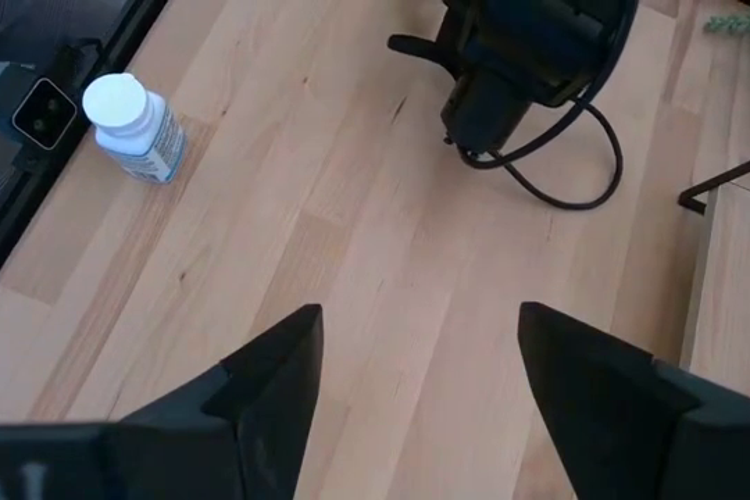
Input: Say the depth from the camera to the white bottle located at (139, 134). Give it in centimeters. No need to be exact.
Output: 31 cm
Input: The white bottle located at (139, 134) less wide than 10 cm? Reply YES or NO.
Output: YES
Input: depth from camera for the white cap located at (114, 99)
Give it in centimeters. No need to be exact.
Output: 30 cm
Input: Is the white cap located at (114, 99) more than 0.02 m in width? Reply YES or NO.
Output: YES
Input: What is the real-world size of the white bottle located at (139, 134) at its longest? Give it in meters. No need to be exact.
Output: 0.08 m
